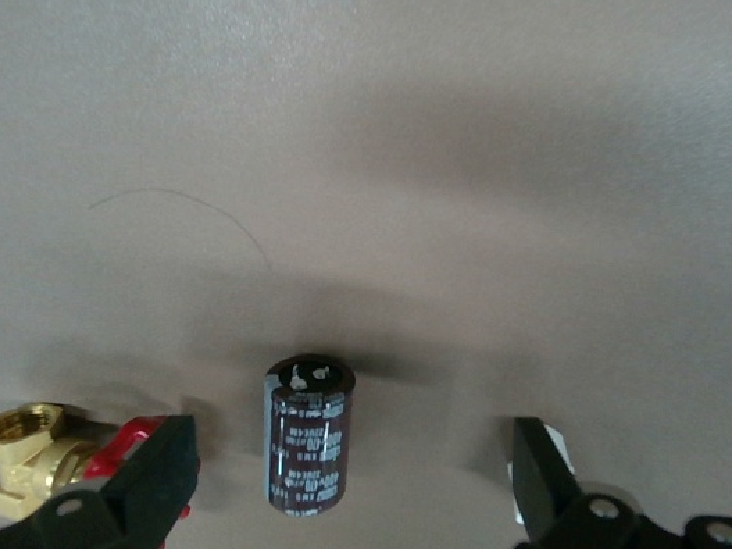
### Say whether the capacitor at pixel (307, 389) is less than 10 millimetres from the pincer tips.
no

